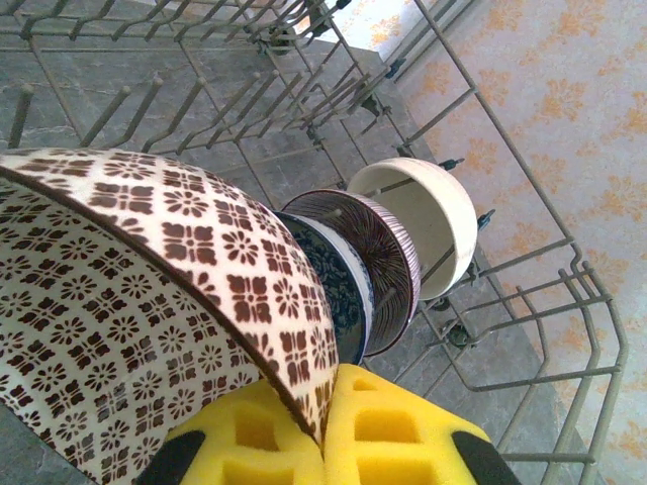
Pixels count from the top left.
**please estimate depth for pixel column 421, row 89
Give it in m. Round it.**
0.63 m.

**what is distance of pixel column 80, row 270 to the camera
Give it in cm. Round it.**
13 cm.

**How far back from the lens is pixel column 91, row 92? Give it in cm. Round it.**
31 cm.

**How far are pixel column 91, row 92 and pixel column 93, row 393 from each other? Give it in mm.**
267 mm.

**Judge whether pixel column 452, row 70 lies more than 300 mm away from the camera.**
Yes.

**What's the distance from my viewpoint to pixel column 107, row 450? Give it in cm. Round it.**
13 cm.

